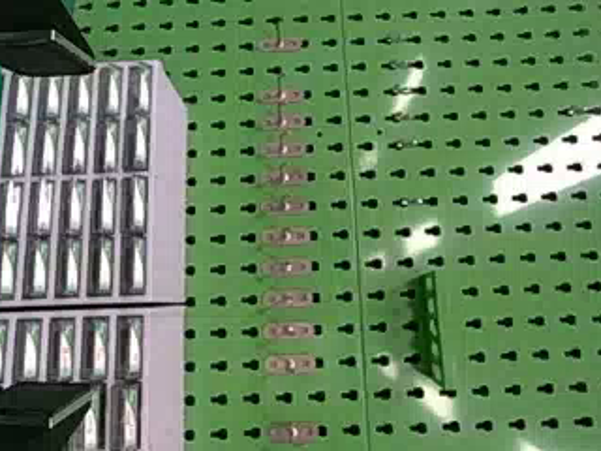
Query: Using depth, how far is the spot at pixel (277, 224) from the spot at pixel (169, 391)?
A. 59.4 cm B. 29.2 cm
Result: B
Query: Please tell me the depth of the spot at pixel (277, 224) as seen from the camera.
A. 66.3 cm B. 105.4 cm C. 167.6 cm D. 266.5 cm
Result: A
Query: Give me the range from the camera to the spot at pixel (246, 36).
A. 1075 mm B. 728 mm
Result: B
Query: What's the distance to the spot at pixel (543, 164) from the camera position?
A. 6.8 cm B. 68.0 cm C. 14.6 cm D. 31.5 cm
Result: B
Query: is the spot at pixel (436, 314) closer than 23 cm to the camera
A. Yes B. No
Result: B
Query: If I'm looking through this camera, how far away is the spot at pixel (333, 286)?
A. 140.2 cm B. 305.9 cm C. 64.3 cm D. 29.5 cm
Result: C
